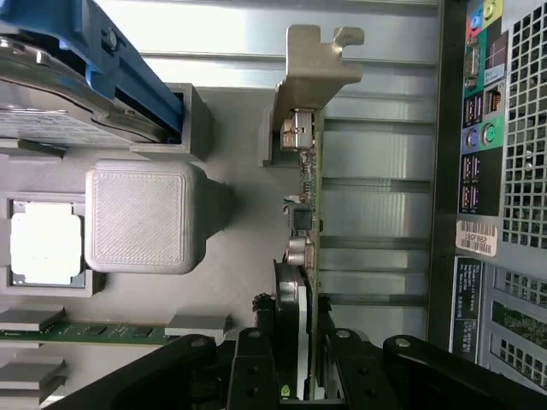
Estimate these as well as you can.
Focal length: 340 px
Prompt: If I'm looking through this camera, how far away is the spot at (457, 108)?
[a] 45.6 cm [b] 98.9 cm [c] 21.0 cm
Response: [c]

Prompt: The spot at (294, 188) — depth?
[a] 47.0 cm [b] 22.3 cm [c] 99.0 cm
Response: [b]

Prompt: When you look at this photo, can you tell me which of the two, the spot at (527, 96) or the spot at (82, 244), is positioned farther away from the camera that took it?
[a] the spot at (82, 244) [b] the spot at (527, 96)
Response: [a]

